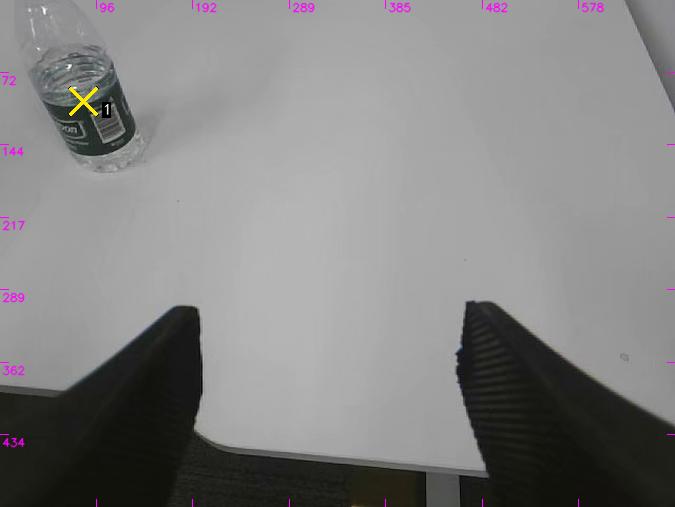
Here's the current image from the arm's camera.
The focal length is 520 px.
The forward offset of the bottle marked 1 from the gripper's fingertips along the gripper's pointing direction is 0.29 metres.
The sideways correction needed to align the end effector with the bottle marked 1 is 0.18 metres to the left.
